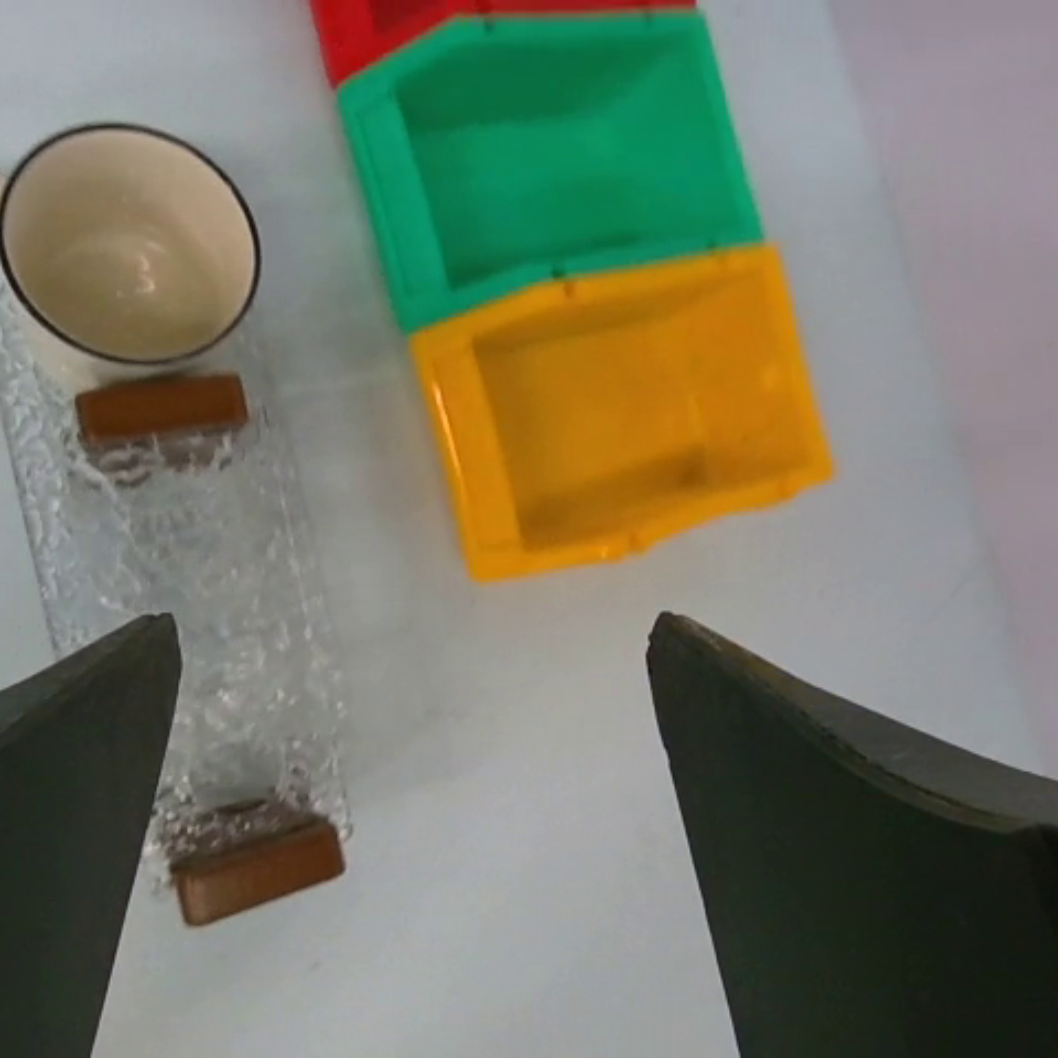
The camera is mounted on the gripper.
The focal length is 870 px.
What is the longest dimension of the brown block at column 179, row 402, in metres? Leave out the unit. 0.060
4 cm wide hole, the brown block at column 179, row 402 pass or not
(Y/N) Y
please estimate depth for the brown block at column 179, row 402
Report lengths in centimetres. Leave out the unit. 31.3
